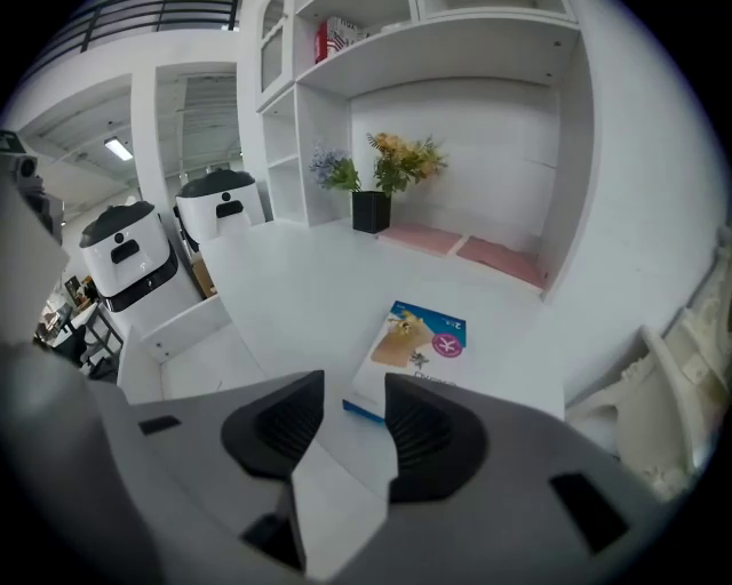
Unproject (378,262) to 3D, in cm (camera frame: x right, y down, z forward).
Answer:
(4.1, -6.5, 35.2)

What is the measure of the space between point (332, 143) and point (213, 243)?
0.595m

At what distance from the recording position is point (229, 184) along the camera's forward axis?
797 mm

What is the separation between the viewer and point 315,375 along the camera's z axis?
0.318 ft

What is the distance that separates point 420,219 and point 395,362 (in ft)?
1.811

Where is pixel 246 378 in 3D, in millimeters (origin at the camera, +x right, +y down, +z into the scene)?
(-208, 160, 271)

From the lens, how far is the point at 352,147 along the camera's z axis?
0.582 m

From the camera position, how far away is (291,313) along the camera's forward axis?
23.1 cm

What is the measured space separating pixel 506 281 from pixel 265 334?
1.398 ft

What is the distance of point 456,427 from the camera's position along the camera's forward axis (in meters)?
0.044

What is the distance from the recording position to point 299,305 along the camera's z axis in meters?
0.245

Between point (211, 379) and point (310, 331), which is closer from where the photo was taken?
point (310, 331)

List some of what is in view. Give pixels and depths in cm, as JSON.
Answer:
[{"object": "box", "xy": [413, 347], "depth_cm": 16.0}]

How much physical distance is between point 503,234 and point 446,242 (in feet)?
0.639

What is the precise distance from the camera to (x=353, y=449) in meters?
0.106

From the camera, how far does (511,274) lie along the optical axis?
28.1 cm

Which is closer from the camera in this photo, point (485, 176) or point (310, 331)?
point (310, 331)

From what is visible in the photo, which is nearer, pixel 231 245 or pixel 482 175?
pixel 482 175
